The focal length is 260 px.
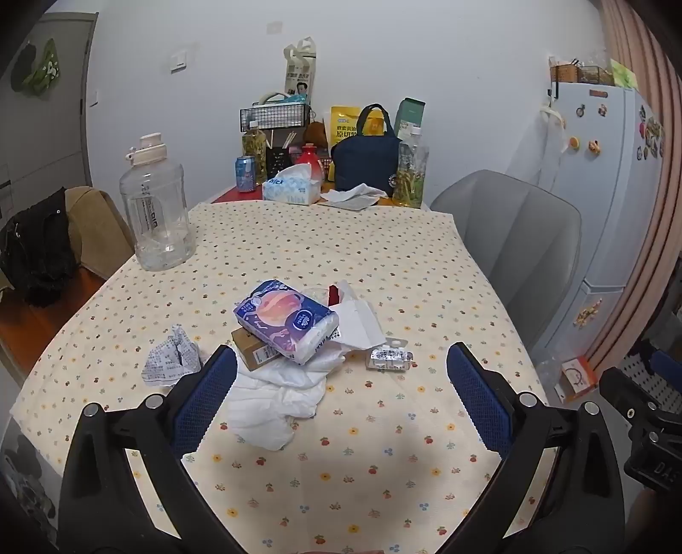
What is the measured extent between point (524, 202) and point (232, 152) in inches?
44.60

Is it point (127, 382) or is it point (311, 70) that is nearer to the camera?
point (127, 382)

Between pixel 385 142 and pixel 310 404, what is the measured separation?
0.725m

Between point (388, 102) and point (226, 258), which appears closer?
point (226, 258)

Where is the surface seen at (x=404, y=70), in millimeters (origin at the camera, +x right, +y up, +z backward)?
(265, 835, -824)

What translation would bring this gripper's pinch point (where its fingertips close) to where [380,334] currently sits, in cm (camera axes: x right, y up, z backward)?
(3.6, -2.2, -10.4)

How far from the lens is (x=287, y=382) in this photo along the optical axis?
19.9cm

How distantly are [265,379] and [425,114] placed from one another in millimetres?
1129

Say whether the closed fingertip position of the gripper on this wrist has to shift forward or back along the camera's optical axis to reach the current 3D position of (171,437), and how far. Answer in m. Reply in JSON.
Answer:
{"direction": "back", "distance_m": 0.077}

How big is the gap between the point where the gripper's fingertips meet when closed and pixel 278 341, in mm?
75

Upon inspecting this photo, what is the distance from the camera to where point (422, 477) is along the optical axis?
0.507ft

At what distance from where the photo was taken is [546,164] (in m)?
0.892

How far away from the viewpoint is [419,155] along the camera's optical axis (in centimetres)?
63.6

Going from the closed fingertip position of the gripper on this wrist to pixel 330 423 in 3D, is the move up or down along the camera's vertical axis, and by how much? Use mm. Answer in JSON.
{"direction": "down", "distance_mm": 95}

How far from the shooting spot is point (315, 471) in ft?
0.527

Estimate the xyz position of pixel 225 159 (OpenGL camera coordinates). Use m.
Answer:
(-0.522, 0.514, -1.026)

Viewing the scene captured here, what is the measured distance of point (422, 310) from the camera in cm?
33.8

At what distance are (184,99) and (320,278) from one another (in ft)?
3.851

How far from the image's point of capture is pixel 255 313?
20.5 centimetres

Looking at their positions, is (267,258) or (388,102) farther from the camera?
(388,102)

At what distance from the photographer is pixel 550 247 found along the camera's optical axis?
47.8 centimetres

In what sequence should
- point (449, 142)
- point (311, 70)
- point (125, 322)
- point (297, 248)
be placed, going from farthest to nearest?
point (449, 142) → point (311, 70) → point (297, 248) → point (125, 322)

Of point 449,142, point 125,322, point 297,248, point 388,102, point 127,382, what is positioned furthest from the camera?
point 449,142

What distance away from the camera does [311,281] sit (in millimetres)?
378

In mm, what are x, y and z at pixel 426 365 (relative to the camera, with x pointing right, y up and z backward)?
(91, -99, -258)

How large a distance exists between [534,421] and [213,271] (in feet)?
1.391

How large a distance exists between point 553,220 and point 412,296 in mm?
470
